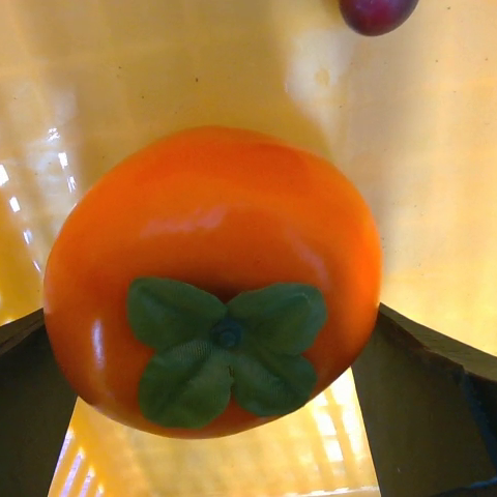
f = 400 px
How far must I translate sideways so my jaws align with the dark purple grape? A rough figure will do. 4 centimetres right.
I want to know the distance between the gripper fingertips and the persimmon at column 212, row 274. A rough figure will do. Approximately 6 centimetres.
